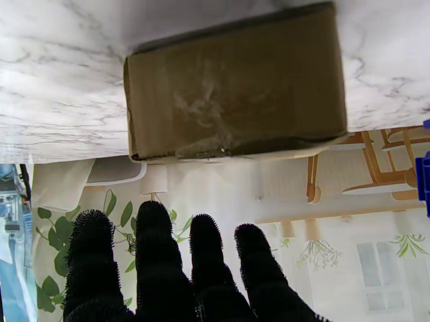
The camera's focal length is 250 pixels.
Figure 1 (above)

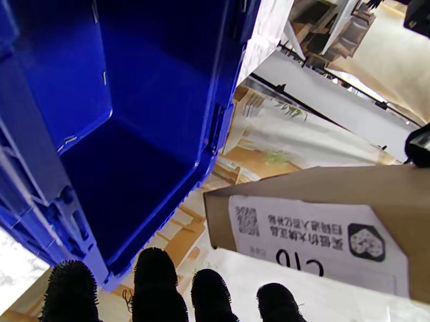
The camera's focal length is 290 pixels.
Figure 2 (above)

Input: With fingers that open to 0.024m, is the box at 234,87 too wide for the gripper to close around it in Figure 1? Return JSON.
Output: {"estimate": true}
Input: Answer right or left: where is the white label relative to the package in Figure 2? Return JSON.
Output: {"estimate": "left"}
